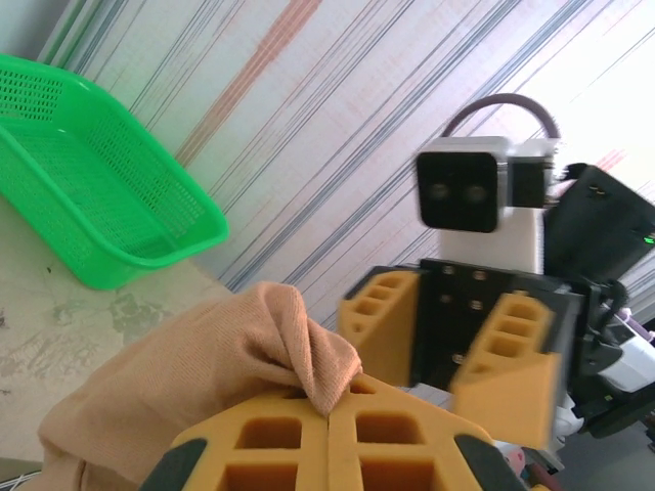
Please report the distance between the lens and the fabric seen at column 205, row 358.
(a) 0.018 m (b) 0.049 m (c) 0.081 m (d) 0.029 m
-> (c)
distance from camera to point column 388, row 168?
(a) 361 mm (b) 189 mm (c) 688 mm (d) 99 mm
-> (c)
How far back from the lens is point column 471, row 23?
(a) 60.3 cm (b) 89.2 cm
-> (a)
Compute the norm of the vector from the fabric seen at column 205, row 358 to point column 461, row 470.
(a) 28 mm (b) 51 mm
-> (b)
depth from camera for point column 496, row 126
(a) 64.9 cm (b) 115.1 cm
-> (a)
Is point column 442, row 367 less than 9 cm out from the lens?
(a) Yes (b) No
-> (b)
